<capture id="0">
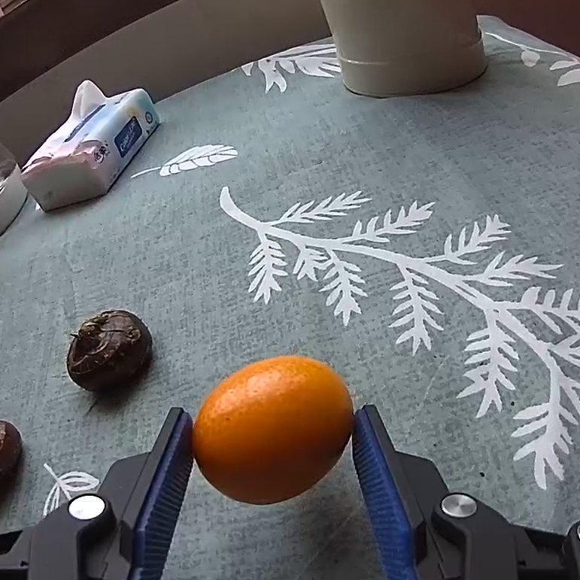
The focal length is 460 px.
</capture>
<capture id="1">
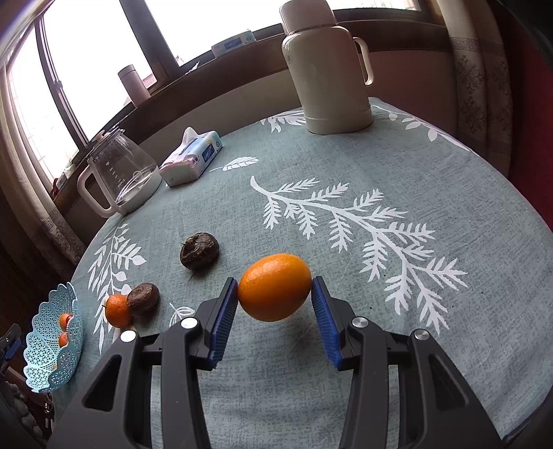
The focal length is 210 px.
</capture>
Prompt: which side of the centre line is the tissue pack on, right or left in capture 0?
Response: Left.

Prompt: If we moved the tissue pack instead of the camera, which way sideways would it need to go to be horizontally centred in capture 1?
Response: Right.

